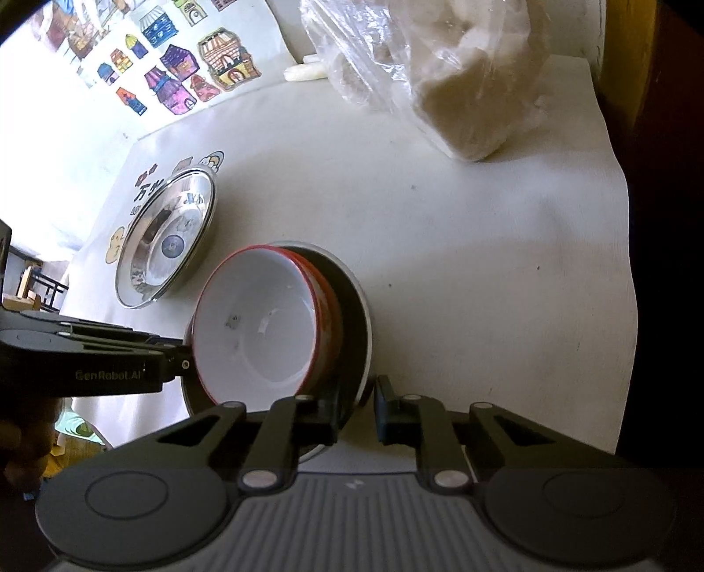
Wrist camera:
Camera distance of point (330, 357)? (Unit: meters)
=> 0.129 meters
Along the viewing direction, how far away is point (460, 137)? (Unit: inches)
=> 7.5 inches
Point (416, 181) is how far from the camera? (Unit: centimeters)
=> 22.5 centimeters
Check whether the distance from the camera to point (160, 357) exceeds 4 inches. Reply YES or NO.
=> YES
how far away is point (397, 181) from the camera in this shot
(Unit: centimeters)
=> 23.1 centimeters
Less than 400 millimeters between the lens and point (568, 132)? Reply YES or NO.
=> YES
